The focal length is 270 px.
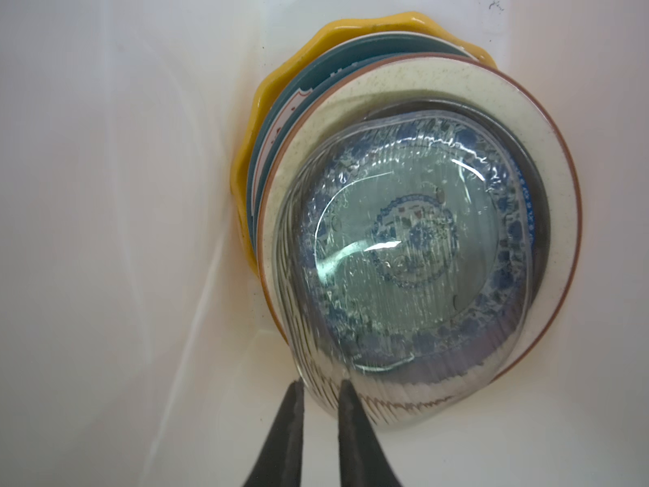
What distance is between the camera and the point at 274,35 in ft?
0.64

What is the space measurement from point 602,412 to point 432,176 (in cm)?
13.3

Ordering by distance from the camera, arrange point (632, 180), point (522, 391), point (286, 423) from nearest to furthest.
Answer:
point (286, 423)
point (632, 180)
point (522, 391)

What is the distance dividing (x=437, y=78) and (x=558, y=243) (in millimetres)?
110

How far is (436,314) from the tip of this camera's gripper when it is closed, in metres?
0.08

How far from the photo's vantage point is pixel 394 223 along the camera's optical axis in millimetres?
146

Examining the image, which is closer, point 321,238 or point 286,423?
point 286,423

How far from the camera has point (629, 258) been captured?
5.15 inches

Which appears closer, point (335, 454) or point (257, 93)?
point (335, 454)

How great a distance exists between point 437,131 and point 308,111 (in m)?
0.07

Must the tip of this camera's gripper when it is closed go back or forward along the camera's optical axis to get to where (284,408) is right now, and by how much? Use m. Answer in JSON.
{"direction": "back", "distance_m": 0.017}

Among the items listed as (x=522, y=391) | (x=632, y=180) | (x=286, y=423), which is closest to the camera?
(x=286, y=423)

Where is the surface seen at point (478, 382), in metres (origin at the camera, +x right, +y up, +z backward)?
(0.087, -0.074, -0.157)

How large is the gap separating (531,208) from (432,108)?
0.07 metres

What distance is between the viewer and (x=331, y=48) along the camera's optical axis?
0.494ft

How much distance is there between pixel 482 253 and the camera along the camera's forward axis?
0.15 m

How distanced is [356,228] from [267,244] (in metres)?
0.05

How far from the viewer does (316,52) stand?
152 millimetres

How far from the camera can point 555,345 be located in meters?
0.16

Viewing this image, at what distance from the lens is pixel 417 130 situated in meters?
0.14

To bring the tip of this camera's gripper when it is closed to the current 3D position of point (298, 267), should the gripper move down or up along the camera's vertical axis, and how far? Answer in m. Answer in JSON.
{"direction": "up", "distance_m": 0.037}

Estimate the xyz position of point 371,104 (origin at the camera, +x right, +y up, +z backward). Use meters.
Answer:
(0.023, 0.065, -0.137)

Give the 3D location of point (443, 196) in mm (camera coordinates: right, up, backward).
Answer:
(64, 24, -148)

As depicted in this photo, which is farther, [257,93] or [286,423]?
[257,93]

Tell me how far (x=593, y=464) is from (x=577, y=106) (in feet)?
0.56

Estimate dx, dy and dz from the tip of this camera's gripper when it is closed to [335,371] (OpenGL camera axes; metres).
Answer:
(0.006, -0.014, -0.050)

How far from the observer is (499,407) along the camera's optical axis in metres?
0.17
